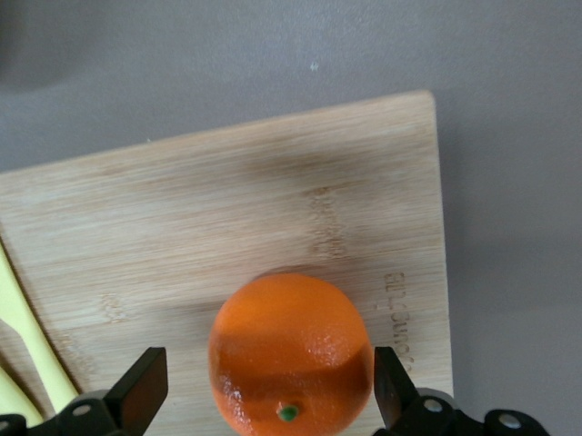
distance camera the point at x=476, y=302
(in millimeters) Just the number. 196
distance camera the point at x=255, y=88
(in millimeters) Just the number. 166
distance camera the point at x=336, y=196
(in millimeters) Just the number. 166
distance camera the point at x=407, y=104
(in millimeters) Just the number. 152
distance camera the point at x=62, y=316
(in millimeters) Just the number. 196
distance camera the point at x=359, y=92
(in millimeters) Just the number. 164
